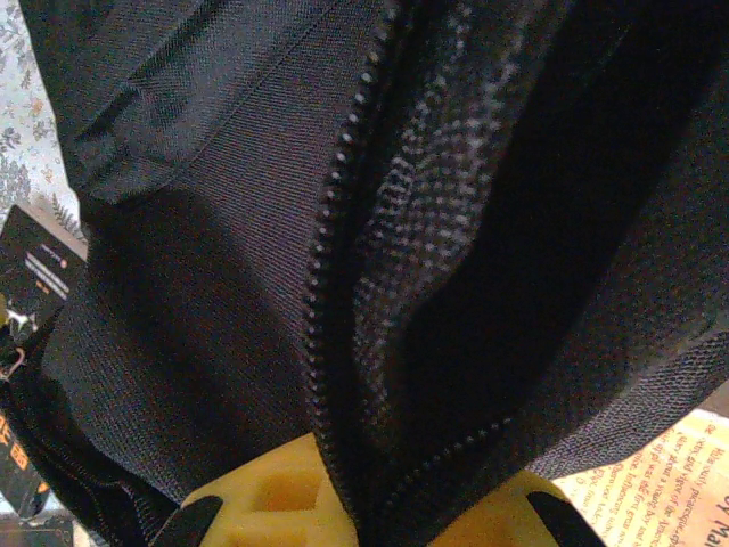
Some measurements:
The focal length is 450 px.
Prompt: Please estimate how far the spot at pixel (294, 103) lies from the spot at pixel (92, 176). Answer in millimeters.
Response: Roughly 114 mm.

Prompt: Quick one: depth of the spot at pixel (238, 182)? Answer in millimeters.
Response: Roughly 178 mm.

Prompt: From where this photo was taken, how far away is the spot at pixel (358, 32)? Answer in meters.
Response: Roughly 0.154 m.

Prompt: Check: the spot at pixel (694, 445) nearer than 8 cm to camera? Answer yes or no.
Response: No.

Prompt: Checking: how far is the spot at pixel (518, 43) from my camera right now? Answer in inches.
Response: Roughly 1.8 in.

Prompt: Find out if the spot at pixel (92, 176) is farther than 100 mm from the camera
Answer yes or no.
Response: Yes.

